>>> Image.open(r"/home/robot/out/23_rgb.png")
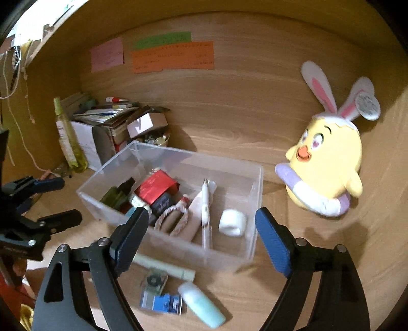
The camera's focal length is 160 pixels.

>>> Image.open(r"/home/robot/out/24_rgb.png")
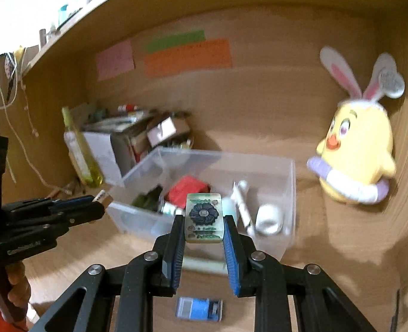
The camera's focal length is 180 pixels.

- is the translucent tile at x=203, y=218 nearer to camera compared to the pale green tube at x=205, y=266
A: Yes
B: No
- A
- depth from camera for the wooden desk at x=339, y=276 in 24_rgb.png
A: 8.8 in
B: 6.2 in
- B
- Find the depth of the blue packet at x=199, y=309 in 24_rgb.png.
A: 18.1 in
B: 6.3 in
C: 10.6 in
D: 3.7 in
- B
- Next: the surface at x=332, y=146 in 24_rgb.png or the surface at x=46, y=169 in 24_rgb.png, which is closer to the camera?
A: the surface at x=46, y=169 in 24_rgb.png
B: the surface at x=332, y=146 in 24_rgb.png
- B
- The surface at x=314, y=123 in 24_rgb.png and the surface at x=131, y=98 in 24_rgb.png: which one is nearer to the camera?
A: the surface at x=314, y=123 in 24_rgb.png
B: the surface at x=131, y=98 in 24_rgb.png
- A
